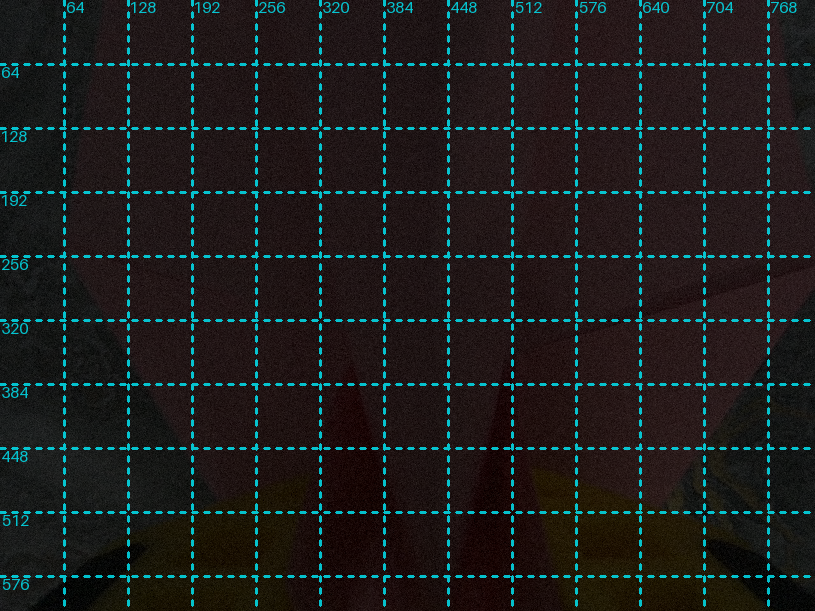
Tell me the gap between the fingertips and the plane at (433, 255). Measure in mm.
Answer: 45
